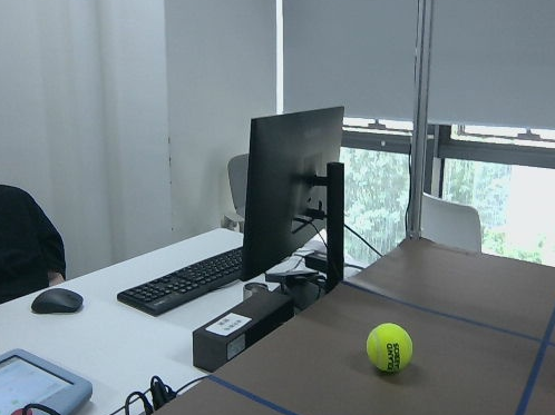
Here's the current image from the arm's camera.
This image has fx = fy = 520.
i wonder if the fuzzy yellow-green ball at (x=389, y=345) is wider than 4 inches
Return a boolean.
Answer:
False
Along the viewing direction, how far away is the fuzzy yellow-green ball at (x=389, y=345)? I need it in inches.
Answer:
Roughly 29.6 inches.
